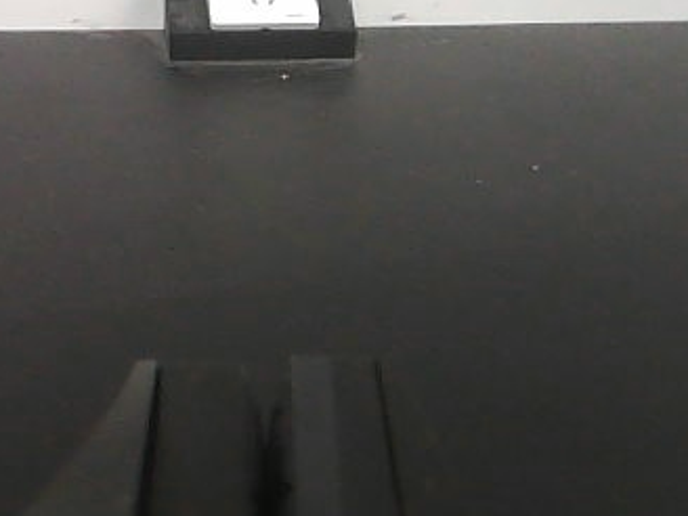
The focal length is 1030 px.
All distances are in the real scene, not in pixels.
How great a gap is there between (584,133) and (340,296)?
0.908ft

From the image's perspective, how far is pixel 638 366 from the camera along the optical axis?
45.7 cm

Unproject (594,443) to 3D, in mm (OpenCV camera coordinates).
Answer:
(93, 69, 406)

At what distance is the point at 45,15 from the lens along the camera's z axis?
824mm

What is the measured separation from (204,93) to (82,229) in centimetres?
21.2

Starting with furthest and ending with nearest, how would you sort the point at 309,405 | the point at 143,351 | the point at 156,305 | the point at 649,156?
the point at 649,156
the point at 156,305
the point at 143,351
the point at 309,405

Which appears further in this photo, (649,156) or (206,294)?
(649,156)

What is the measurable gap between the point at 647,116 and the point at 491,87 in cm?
10.8

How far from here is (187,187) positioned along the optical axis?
0.584 meters

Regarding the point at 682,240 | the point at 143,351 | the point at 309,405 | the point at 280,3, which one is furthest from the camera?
the point at 280,3

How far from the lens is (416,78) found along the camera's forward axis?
0.767m

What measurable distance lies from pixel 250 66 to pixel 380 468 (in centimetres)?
69.4

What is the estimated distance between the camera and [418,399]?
0.424 meters

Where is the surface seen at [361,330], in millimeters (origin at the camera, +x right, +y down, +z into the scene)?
(8, 32, 467)

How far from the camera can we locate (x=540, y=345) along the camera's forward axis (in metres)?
0.465

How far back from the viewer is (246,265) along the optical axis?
0.510 meters

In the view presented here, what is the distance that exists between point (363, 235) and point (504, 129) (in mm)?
186

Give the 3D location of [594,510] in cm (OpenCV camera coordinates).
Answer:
(8.5, 8.6, 37.4)

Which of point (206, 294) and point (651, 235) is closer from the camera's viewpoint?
point (206, 294)

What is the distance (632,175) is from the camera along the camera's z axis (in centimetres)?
63.7

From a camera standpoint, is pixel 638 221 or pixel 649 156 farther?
pixel 649 156

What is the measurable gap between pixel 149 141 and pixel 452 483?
33.5 cm

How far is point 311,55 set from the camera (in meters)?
0.792
